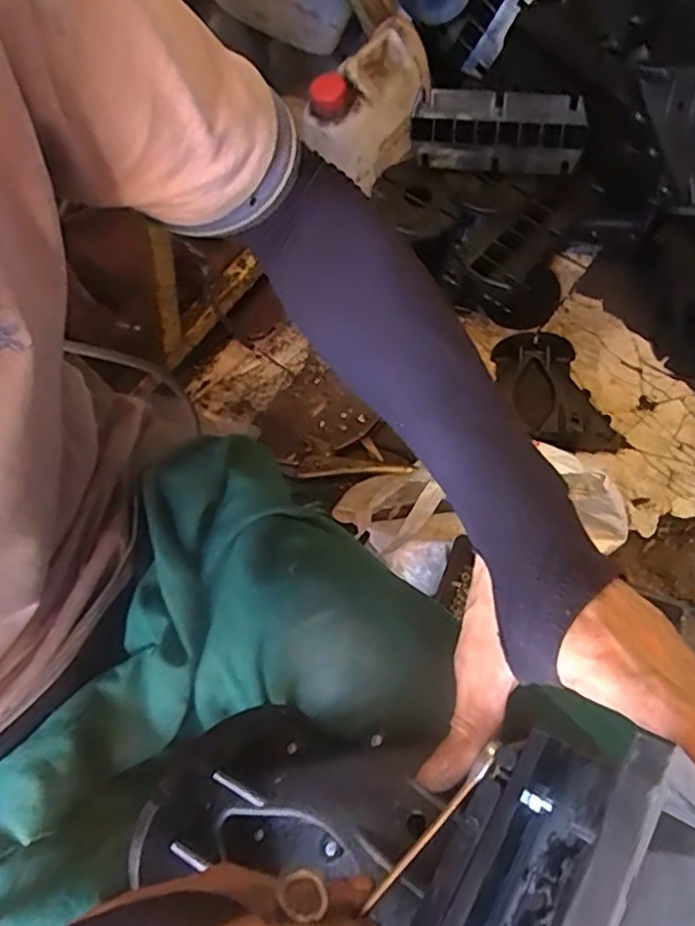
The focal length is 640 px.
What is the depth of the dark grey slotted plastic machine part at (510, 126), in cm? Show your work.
Opposite edges: (411, 127), (587, 136)
Actual size ≈ 21.6 cm
Size in the image = √((587 − 411)² + (136 − 127)²) = 176 px
Depth = focal length × actual size ÷ size in the image = 640 × 21.6 ÷ 176 = 78.5 cm
